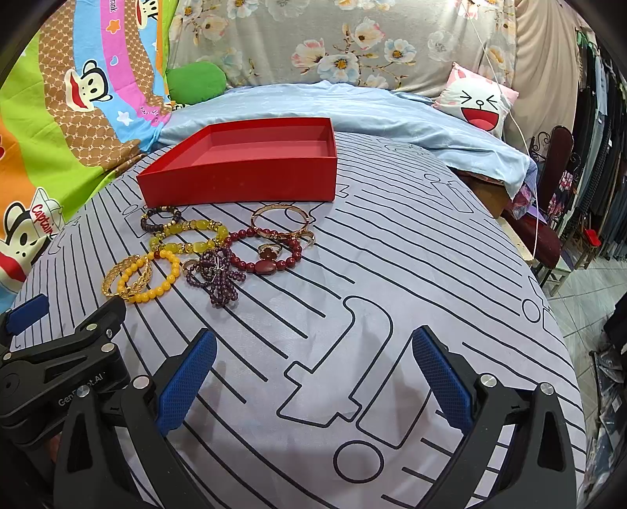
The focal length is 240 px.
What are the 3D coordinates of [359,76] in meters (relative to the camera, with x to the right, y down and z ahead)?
(0.243, -1.022, 1.022)

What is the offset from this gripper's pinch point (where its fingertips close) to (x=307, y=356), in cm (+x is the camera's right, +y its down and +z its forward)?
(-0.5, 1.9, 0.8)

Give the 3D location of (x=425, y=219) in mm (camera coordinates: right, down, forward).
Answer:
(118, -47, 238)

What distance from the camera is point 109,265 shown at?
189 millimetres

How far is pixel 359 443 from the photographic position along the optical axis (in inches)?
3.87

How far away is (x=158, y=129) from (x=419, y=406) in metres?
0.791

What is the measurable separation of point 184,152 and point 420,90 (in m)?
1.292

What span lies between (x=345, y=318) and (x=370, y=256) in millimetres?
66

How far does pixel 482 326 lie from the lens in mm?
146

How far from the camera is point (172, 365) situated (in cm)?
7.6

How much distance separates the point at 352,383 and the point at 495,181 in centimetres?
68.6

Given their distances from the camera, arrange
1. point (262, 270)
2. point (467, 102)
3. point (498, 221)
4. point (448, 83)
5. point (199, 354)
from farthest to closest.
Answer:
point (448, 83)
point (467, 102)
point (498, 221)
point (262, 270)
point (199, 354)

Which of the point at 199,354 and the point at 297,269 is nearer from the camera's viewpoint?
the point at 199,354

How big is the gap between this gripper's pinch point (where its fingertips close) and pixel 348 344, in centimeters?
2.8

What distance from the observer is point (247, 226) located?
0.228m

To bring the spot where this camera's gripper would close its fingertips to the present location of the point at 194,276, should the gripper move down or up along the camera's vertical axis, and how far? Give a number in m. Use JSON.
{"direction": "up", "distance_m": 0.026}

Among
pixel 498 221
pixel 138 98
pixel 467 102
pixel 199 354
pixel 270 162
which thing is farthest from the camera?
pixel 467 102

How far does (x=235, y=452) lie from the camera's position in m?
0.092

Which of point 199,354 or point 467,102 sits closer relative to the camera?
point 199,354

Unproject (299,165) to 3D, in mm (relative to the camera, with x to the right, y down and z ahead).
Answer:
(-15, -95, 224)

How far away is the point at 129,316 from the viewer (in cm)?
14.9

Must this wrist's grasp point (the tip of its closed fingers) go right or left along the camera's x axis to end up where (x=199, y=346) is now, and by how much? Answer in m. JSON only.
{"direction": "left", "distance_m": 0.052}

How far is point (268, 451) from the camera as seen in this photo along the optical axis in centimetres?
9.5

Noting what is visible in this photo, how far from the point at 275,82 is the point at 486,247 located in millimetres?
1355

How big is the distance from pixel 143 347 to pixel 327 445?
135mm

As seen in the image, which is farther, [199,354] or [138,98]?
[138,98]

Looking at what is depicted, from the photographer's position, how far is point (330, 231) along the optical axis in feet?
0.727
